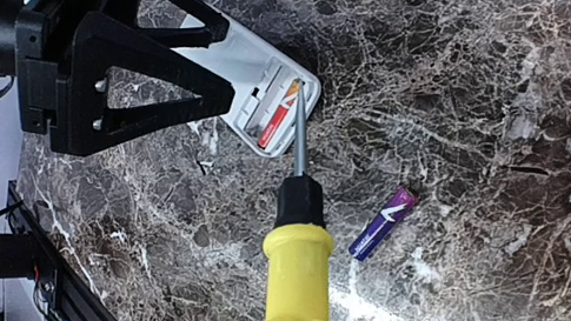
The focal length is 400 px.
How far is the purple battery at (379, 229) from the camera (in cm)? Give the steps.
True size ≈ 4.1 cm
Edge pixels: (355, 257), (410, 193)
Size in the image = √((410 − 355)² + (257 − 193)²) = 84 px
Depth = focal length × true size ÷ size in the image = 400 × 4.1 ÷ 84 = 19.5 cm
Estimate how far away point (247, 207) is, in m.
0.249
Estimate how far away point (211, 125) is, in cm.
27.7
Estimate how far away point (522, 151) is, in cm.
15.8
